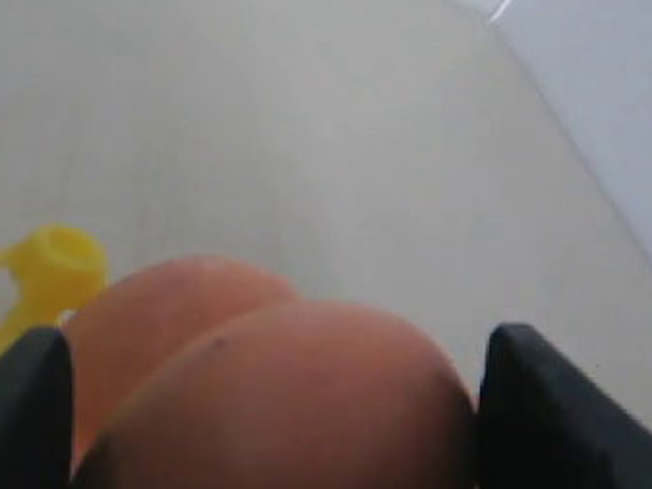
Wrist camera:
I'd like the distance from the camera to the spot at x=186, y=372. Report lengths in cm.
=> Approx. 11.1 centimeters
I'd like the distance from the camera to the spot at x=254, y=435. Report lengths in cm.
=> Approx. 10.5 centimeters
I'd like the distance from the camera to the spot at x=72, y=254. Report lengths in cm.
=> Approx. 19.6 centimeters
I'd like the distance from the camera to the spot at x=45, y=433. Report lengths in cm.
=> Approx. 10.9 centimeters
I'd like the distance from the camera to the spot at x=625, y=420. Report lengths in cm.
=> Approx. 9.8 centimeters
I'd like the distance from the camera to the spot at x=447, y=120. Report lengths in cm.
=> Approx. 50.5 centimeters
